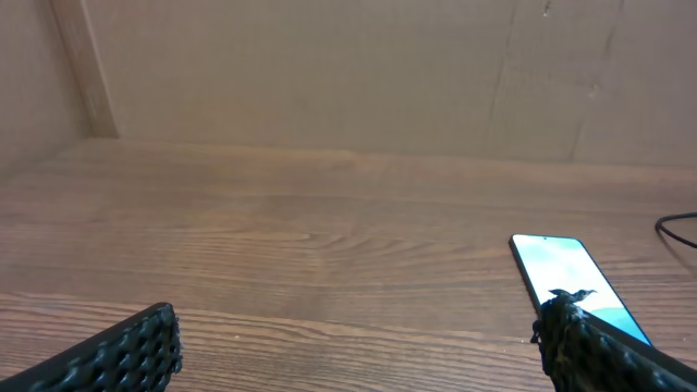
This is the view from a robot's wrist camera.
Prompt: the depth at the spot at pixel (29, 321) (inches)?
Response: 11.8 inches

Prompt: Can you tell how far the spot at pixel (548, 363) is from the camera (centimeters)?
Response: 9.3 centimeters

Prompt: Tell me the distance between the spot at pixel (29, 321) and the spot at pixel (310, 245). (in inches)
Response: 10.0 inches

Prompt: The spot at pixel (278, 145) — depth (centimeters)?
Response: 63.8 centimeters

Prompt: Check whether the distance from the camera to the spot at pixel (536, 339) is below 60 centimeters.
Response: yes

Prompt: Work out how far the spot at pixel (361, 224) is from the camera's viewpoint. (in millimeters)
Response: 429 millimeters

